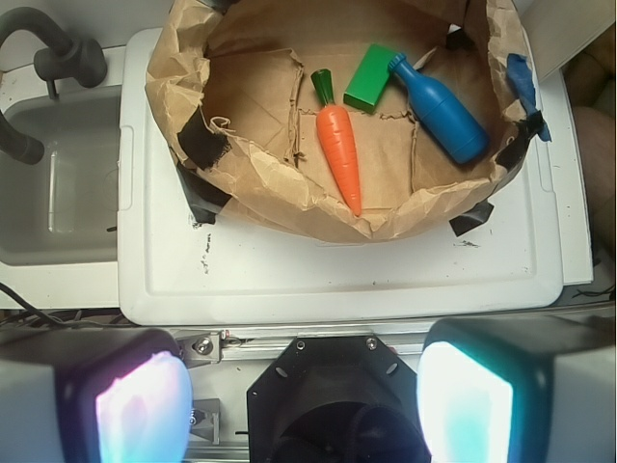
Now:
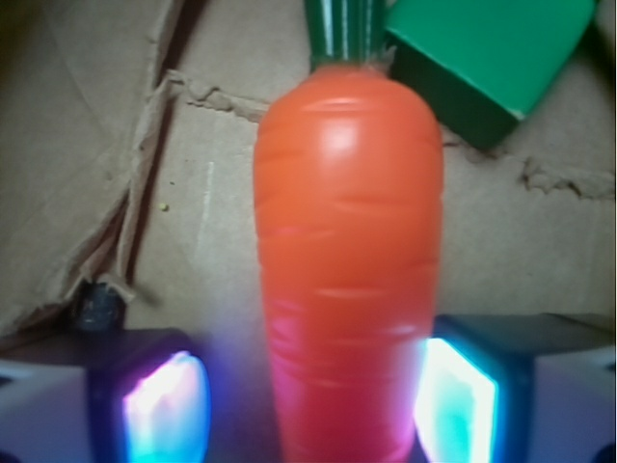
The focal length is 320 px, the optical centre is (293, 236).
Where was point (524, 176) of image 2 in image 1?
[380, 116]
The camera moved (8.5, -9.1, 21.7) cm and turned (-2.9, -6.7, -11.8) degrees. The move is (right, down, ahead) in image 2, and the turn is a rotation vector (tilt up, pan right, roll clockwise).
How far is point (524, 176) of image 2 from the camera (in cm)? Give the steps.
Match in image 1: (380, 116)
Lens distortion: too large to triangulate
Estimated depth ≈ 7.4 cm
